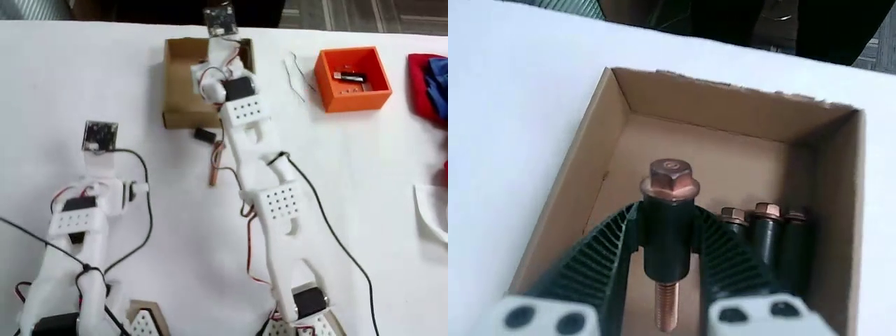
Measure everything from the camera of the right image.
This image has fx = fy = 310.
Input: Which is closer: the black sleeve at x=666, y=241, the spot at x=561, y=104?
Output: That's the black sleeve at x=666, y=241.
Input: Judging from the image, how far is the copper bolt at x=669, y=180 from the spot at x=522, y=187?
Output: ~15.3cm
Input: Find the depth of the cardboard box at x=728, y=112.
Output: Close to 20.6cm.
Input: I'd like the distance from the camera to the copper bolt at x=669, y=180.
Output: Estimated at 11.7cm.
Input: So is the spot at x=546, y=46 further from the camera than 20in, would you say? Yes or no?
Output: No.
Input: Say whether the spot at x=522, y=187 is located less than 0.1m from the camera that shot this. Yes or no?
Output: No.
